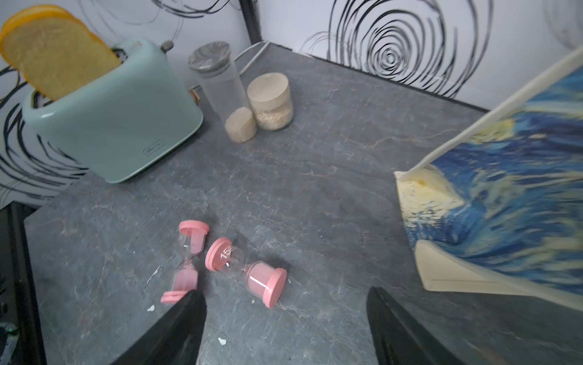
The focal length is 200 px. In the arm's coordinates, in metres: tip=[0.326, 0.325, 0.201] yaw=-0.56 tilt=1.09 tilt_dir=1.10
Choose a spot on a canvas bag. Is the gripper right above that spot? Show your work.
Canvas bag: at (504, 205)
Spot straight below the gripper: (313, 322)
Error right in the image ≈ 0.181 m
Error up in the image ≈ 0.075 m
Image right, in the arm's axes = (cos(yaw), sin(yaw)) = (cos(-0.56), sin(-0.56)) = (0.847, -0.531)
Image up, in the arm's axes = (-sin(yaw), cos(yaw)) = (0.531, 0.847)
Move = error right × image right + error up × image up = 0.181 × (0.847, -0.531) + 0.075 × (0.531, 0.847) = (0.193, -0.033) m
New position = tip + move = (0.326, 0.325) + (0.193, -0.033) = (0.519, 0.292) m
Length of the move = √(0.193² + (-0.033)²) = 0.196 m
Lined up (within 0.02 m)? 0.196 ≥ 0.02, so no
